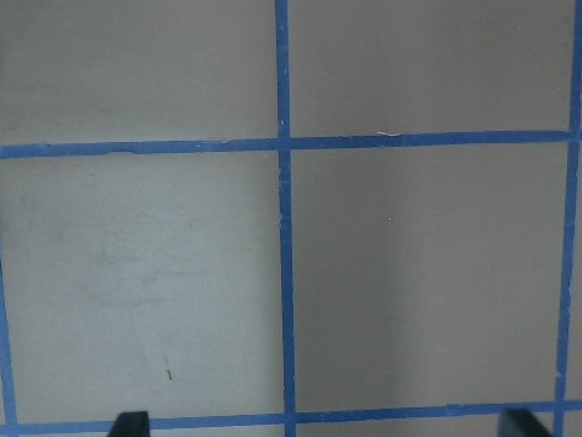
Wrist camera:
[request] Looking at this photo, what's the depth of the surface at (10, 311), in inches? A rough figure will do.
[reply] Maybe 19 in.
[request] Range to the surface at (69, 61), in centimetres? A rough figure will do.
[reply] Somewhere near 44 cm.
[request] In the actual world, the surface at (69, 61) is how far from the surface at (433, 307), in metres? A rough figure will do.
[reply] I'd say 0.36 m.
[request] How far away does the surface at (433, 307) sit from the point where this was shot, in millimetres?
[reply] 492 mm.
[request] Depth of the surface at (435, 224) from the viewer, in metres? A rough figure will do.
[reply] Estimated at 0.48 m.
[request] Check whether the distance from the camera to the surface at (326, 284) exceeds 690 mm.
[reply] No.
